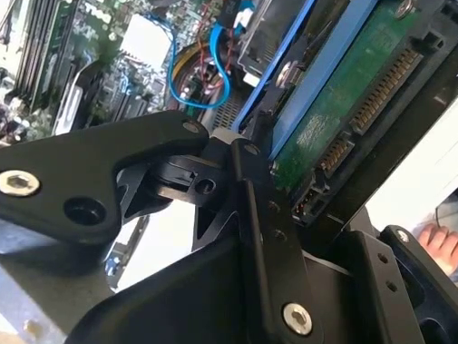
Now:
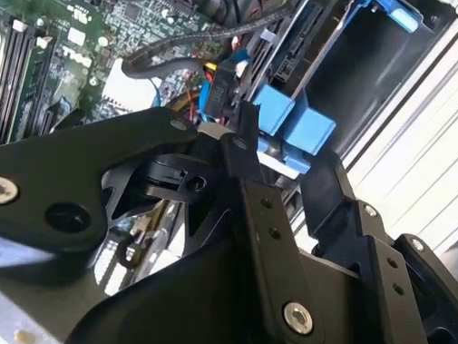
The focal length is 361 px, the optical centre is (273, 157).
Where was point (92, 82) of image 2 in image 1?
[111, 37]
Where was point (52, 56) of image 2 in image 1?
[75, 12]
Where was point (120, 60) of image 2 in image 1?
[136, 15]
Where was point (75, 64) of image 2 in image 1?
[96, 20]
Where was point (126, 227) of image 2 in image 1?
hidden
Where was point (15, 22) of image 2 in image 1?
out of view
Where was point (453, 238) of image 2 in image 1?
[443, 194]
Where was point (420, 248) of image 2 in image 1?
on the gripper
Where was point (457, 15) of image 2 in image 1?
out of view
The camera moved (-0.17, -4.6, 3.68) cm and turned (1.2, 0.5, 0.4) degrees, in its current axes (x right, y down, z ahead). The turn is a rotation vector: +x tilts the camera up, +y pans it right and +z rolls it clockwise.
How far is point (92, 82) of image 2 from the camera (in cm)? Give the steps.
In image 1: (111, 37)
Lens distortion: small
Without the rotation = (111, 37) rotated by (-1.2, -0.5, -0.4) degrees = (107, 46)
Disparity in y = 46 − 82 = -36 px
Pixels from centre = 46 − 157 = -111 px
Depth = (focal length × move down − pixels from centre × move ahead) / disparity = (361 × (-4.6) − (-111) × 3.68) / (-36) = (-1660.6 − (-408.48)) / (-36) = -1252.12 / (-36) = 34.8 cm
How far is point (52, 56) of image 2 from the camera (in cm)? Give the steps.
In image 1: (75, 12)
Lens distortion: small
Without the rotation = (75, 12) rotated by (-1.2, -0.5, -0.4) degrees = (72, 21)
Disparity in y = 21 − 56 = -35 px
Pixels from centre = 21 − 157 = -136 px
Depth = (focal length × move down − pixels from centre × move ahead) / disparity = (361 × (-4.6) − (-136) × 3.68) / (-35) = (-1660.6 − (-500.48)) / (-35) = -1160.12 / (-35) = 33.1 cm
